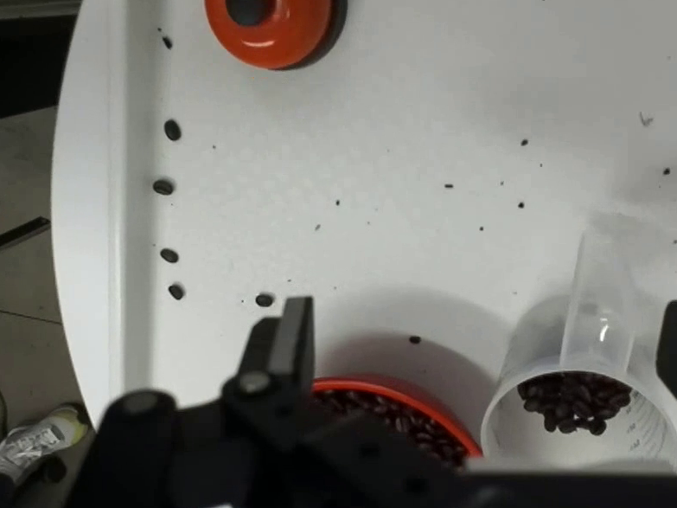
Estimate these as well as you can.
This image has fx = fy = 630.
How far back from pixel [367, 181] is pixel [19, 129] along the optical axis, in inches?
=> 40.6 inches
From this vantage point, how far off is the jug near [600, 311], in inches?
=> 11.2 inches
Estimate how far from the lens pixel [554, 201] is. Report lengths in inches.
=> 13.2 inches
